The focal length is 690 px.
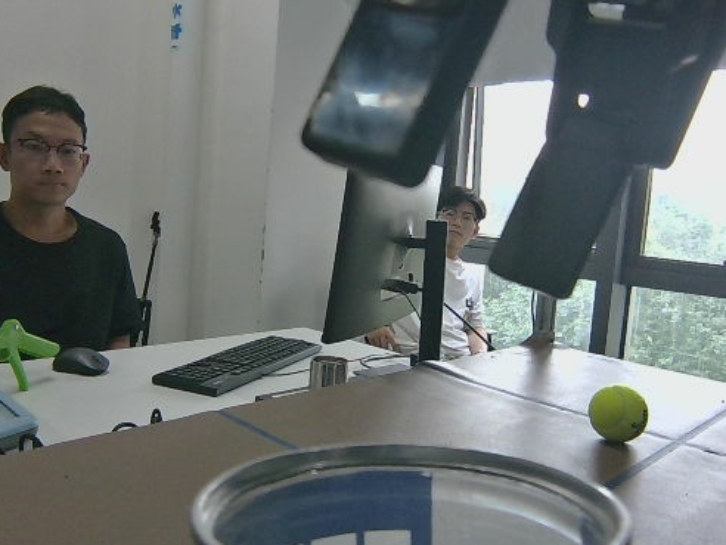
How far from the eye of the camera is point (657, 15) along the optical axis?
0.824 ft

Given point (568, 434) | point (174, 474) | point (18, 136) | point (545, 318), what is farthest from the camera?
point (18, 136)

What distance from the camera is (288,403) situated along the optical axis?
0.878 meters

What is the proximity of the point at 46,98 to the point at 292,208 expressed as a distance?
3.920 ft

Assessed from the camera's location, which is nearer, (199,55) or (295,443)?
(295,443)

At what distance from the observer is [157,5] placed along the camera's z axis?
282.4 centimetres

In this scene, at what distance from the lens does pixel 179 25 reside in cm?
255.9

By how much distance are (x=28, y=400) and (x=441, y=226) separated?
76.9cm

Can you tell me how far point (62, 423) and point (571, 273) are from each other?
0.941 metres

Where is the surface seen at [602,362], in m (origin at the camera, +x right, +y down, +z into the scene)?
(0.441, 0.165, 1.276)

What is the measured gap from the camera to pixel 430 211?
1463mm

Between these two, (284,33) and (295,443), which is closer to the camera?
(295,443)

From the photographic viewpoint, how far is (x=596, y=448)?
806 millimetres

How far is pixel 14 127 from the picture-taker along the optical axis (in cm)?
149.6

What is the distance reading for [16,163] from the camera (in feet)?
4.943

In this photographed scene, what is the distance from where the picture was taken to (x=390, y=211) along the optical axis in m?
1.231

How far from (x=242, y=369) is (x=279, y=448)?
0.642 m

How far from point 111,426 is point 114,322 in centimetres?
74.9

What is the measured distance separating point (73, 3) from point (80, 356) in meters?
1.827

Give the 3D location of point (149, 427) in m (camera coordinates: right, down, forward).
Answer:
(-0.234, 0.170, 0.753)

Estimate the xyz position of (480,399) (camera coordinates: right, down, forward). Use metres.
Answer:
(0.165, 0.178, 0.973)

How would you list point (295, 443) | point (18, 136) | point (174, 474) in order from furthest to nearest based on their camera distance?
1. point (18, 136)
2. point (295, 443)
3. point (174, 474)

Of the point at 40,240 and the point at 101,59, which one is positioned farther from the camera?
the point at 101,59
